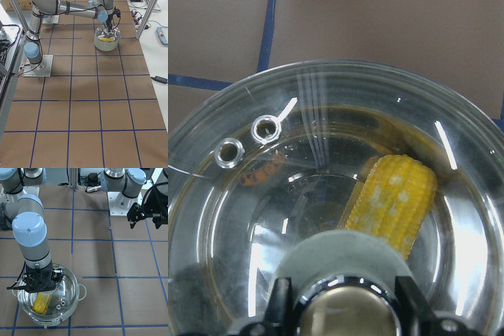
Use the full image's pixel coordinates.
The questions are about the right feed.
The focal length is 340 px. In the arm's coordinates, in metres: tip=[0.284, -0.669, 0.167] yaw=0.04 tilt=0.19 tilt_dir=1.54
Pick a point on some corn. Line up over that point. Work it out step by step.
Corn: at (393, 198)
Going straight down, the gripper lands at: (342, 294)
Error right in the picture: about 0.041 m
Error up in the picture: about 0.044 m
Picture right, in the arm's axes = (cos(yaw), sin(yaw)) = (cos(0.04), sin(0.04)) = (0.999, 0.040)
Picture up, in the arm's axes = (-sin(yaw), cos(yaw)) = (-0.040, 0.999)
Move = error right * picture right + error up * picture up = 0.041 * (0.999, 0.040) + 0.044 * (-0.040, 0.999) = (0.039, 0.046) m
Target = tip + move = (0.284, -0.669) + (0.039, 0.046) = (0.323, -0.623) m
Length of the move = sqrt(0.039^2 + 0.046^2) = 0.060 m
Already lined up (within 0.02 m)? 0.060 >= 0.02, so no
